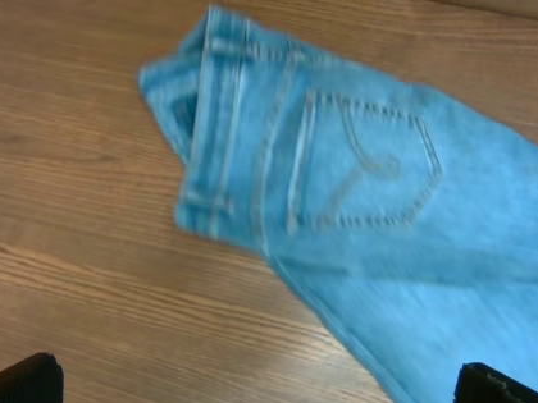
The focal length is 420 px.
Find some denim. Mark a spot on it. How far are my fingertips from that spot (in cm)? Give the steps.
Where the fingertips would meet: pixel (257, 378), depth: about 9.5 cm
Denim: pixel (437, 232), depth: about 42.4 cm
Forward = object depth - fingertip depth = 42.4 - 9.5 = 32.9 cm
Right of the fingertips: about 18.1 cm
Down from the fingertips: about -3.3 cm
Total distance = sqrt(forward^2 + right^2 + down^2) = sqrt(32.9^2 + 18.1^2 + (-3.3)^2) = 37.7 cm
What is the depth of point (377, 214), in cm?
43.1
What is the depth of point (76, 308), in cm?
43.4
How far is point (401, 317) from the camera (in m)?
0.41
